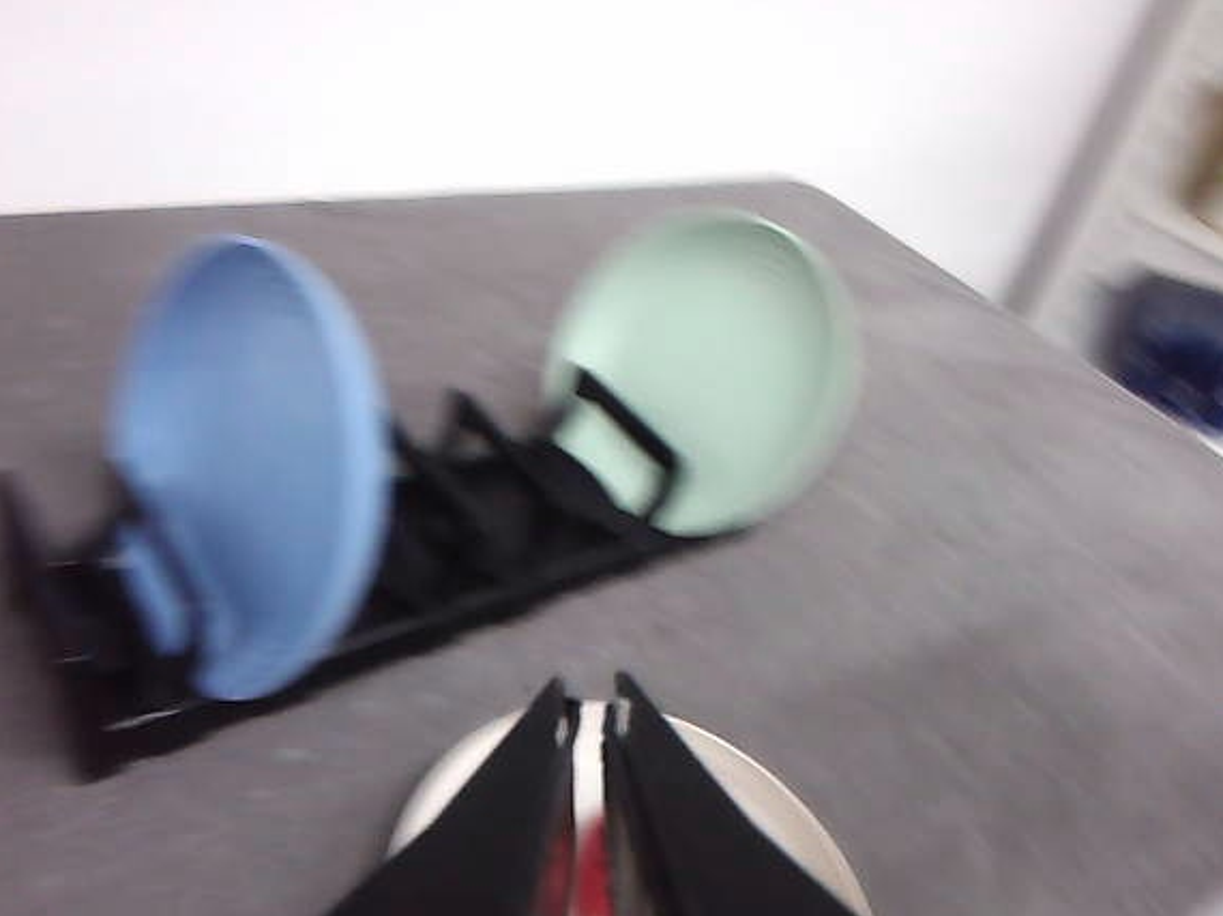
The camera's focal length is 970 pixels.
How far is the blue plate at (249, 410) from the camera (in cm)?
42.1
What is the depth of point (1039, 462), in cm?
80.1
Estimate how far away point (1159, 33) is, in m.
1.438
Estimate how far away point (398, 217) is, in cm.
87.6
